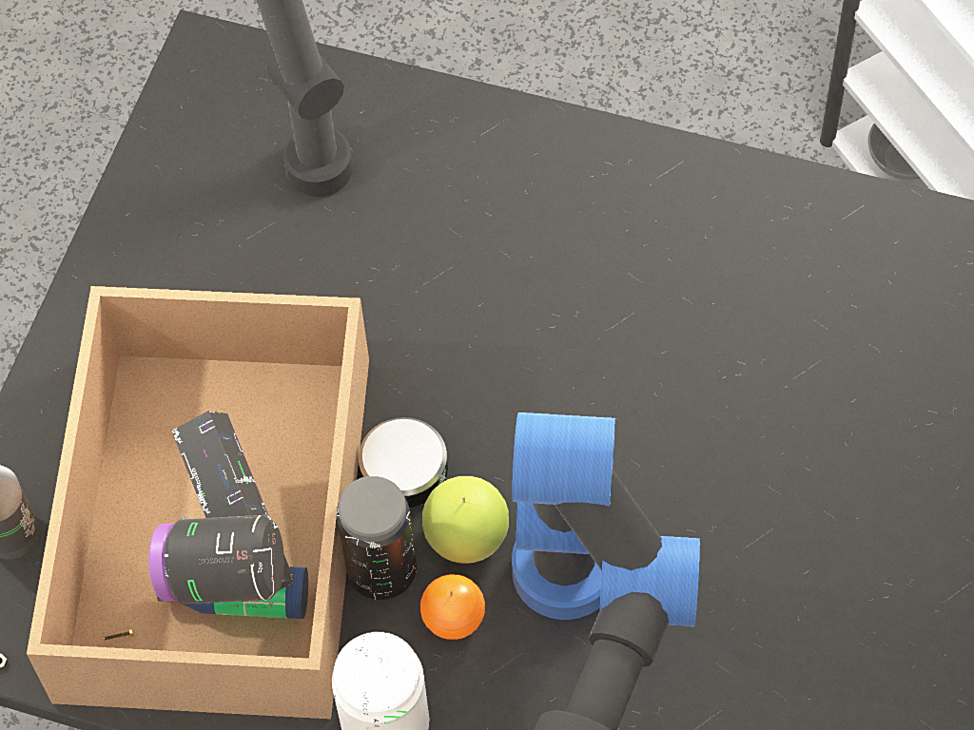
[INFO] spatial distance the surface at x=177, y=311 to the surface at x=614, y=687: 2 ft
[INFO] spatial distance the surface at x=834, y=15 to the jar located at x=377, y=537: 5 ft
[INFO] spatial distance the surface at x=864, y=508 to the surface at x=544, y=588: 1 ft
[INFO] spatial distance the can located at x=405, y=457 to the surface at x=290, y=691: 1 ft
[INFO] depth of the can located at x=405, y=457: 7 ft
